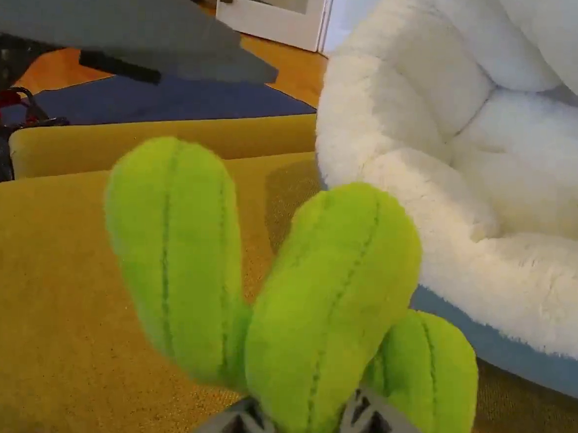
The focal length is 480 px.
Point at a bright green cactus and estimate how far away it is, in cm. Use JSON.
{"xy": [331, 325], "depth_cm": 9.9}
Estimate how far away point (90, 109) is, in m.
2.05
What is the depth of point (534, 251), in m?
0.32
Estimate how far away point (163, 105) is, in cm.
220.5
